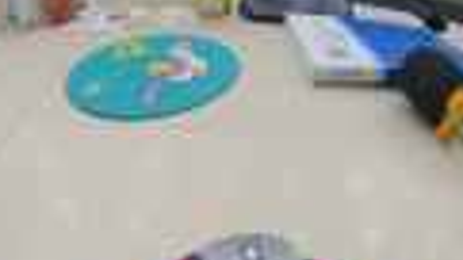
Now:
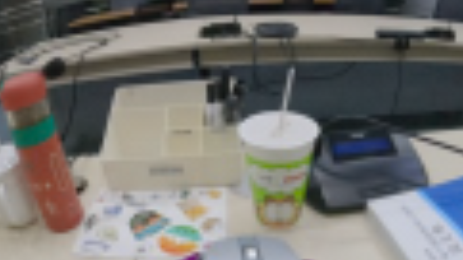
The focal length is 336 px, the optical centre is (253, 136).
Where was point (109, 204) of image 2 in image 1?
[97, 10]
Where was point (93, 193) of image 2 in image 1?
[89, 8]
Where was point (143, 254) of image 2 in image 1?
[109, 28]
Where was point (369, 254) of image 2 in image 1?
[273, 40]
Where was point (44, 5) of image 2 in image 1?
out of view
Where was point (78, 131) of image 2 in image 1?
hidden
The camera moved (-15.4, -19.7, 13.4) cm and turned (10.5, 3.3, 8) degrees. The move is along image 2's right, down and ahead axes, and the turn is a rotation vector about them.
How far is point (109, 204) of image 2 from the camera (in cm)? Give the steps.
In image 1: (97, 10)
Lens distortion: too large to triangulate
Estimated depth ~ 47.1 cm
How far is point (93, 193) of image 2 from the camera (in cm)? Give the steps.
In image 1: (89, 8)
Lens distortion: too large to triangulate
Estimated depth ~ 49.5 cm
